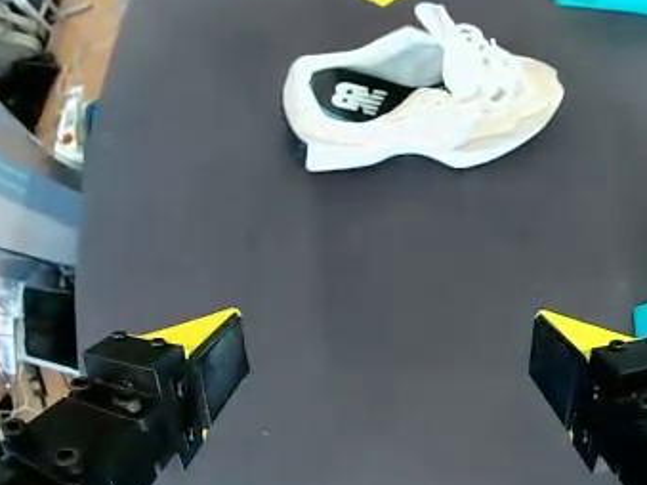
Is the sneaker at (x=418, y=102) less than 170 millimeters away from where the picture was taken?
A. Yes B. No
B
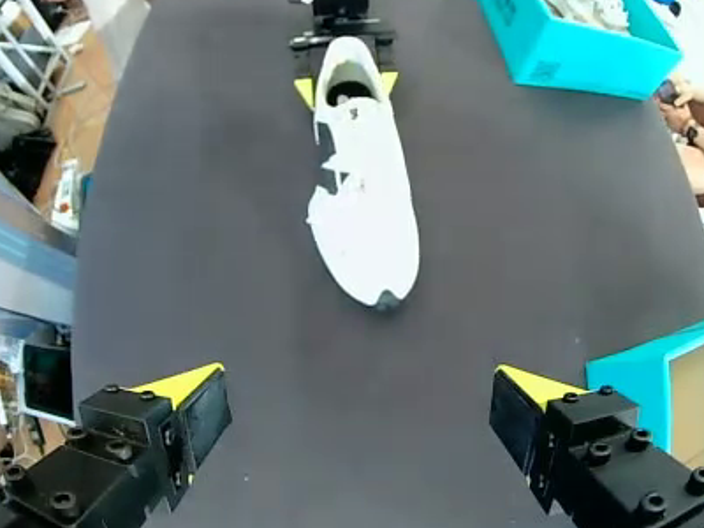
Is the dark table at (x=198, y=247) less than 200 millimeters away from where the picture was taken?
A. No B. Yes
A
